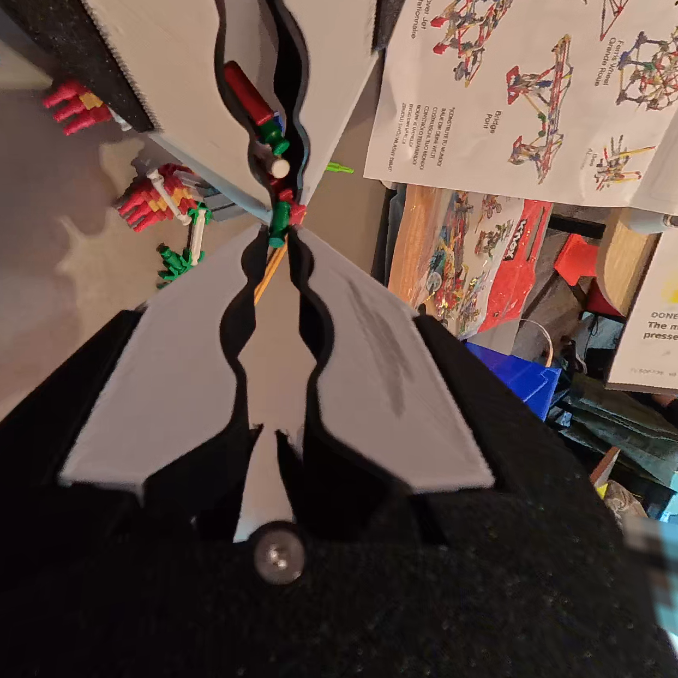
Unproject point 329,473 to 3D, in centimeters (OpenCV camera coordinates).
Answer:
(-0.3, 2.1, 7.8)

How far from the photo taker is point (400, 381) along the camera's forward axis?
0.274 feet

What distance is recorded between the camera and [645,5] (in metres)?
0.179

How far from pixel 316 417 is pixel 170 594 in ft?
0.108

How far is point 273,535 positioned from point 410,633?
0.018 m

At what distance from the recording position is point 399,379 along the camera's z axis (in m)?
0.084

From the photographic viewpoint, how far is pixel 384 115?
18.8cm

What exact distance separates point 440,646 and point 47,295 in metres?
0.215

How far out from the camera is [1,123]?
0.151m

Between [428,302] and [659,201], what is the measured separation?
0.739 feet

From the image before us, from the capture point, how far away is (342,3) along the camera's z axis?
0.092m

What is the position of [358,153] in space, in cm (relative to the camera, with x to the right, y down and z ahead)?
(1.3, -13.7, 30.6)

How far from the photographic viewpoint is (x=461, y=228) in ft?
1.458

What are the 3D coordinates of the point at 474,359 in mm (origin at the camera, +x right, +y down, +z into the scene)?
(25, 3, 90)

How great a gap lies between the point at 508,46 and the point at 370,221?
17.7 cm

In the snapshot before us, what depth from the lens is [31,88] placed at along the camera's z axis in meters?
0.153

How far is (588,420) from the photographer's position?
12.711 ft
